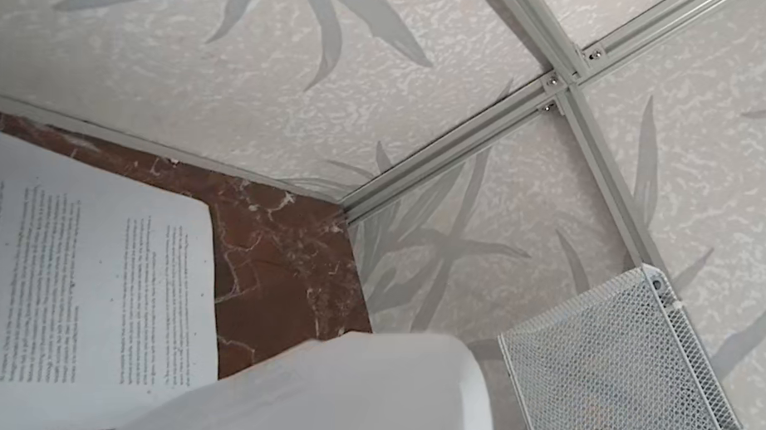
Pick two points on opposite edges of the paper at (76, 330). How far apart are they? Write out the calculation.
Actual size: about 20.6 cm
Opposite edges: (69, 159), (81, 429)
Apparent size = sqrt((81 - 69)^2 + (429 - 159)^2) = 270 px
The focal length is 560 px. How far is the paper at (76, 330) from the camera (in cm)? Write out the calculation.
Depth = focal length * actual size / apparent size = 560 * 20.6 / 270 = 42.7 cm
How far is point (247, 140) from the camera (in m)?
0.660
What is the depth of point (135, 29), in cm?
47.4
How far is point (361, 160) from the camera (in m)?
0.788
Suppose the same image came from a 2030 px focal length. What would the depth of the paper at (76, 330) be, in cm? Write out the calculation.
Depth = focal length * actual size / apparent size = 2030 * 20.6 / 270 = 154.9 cm
